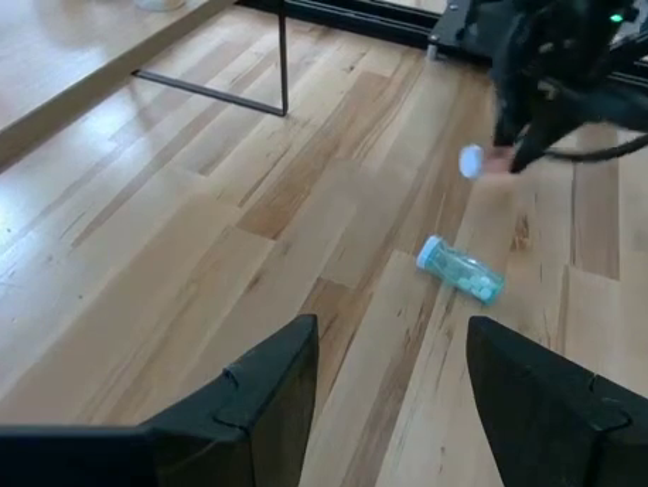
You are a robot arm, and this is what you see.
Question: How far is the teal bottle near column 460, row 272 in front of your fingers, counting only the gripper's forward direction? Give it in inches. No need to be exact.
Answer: 9

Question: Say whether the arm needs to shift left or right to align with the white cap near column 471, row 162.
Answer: right

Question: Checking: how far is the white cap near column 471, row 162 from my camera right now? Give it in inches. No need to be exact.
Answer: 17

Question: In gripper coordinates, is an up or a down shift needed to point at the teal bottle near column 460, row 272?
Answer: down

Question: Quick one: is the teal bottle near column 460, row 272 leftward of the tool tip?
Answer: No.

